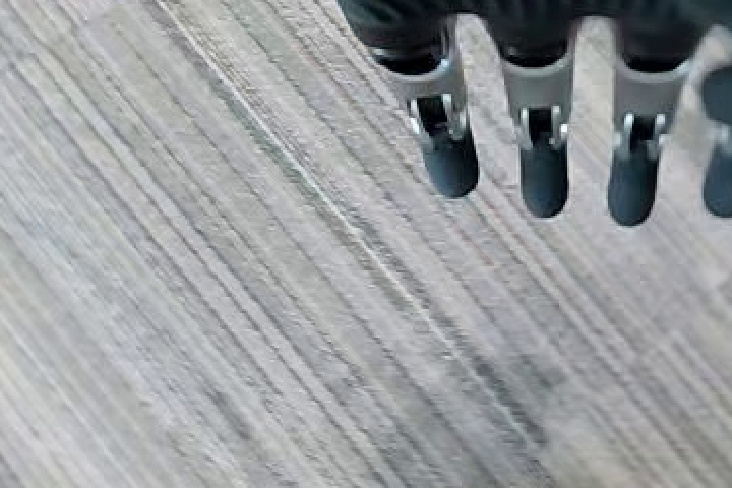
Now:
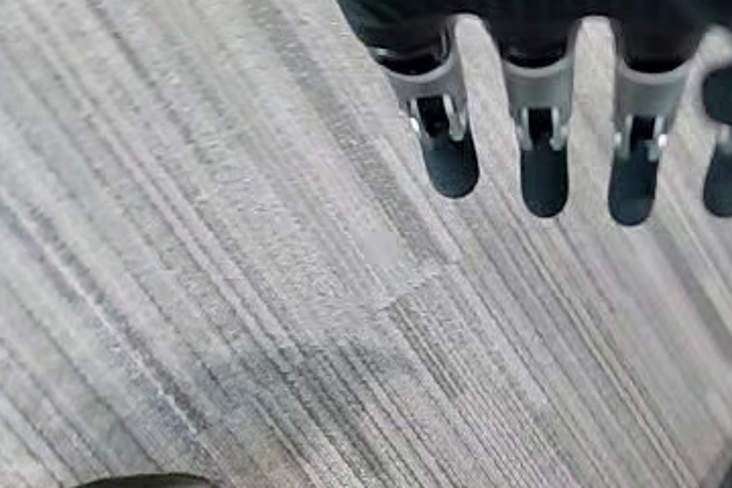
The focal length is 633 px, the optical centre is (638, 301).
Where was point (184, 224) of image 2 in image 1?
[497, 212]
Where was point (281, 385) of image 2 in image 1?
[615, 388]
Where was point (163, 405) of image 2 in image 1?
[499, 418]
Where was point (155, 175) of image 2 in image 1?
hidden
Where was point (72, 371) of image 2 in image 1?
[408, 383]
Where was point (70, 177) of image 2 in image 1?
[386, 175]
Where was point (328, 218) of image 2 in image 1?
hidden
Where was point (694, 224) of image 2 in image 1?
out of view
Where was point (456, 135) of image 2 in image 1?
on the gripper
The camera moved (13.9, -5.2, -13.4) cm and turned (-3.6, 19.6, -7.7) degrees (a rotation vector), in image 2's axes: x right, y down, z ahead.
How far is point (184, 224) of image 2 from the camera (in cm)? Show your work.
In image 1: (497, 212)
Lens distortion: small
Without the rotation = (497, 212) rotated by (3.6, -19.6, 7.7) degrees = (256, 117)
Parallax in y = 117 - 224 = -107 px
Pixels from centre = 117 - 301 = -184 px
Depth = (focal length * move down - pixels from centre * move ahead) / parallax = (633 * (-5.2) - (-184) * (-13.4)) / (-107) = (-3291.6 - 2465.6) / (-107) = -5757.2 / (-107) = 53.8 cm
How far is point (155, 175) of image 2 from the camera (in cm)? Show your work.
In image 1: hidden, so can't triangulate
Depth ~ 52.8 cm
